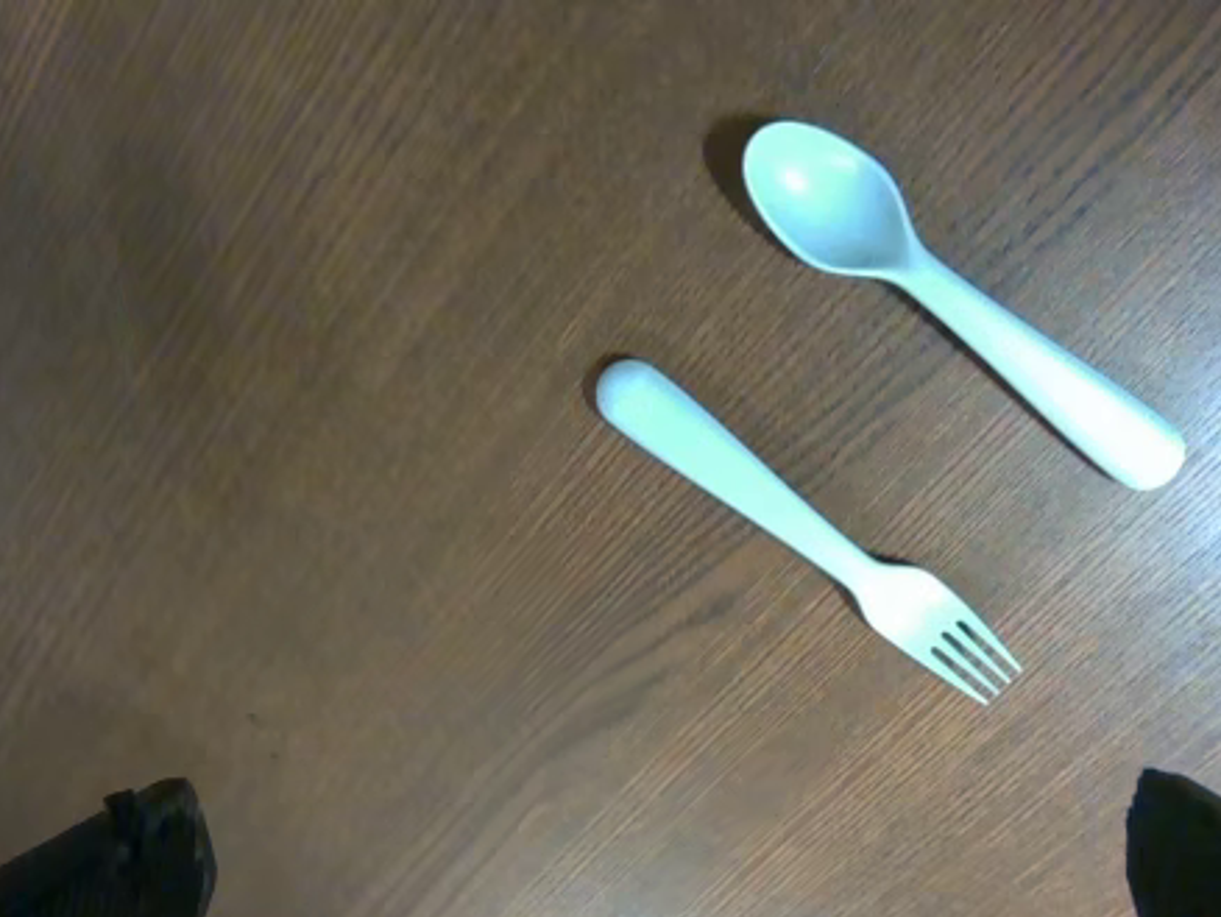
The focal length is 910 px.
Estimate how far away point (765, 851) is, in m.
0.330
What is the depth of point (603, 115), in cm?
26.8
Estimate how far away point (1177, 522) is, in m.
0.283
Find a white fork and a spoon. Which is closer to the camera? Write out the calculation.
White fork: pixel (910, 603), depth ~ 29.2 cm
Spoon: pixel (823, 190), depth ~ 25.9 cm
Depths: 25.9 < 29.2
Closer: spoon
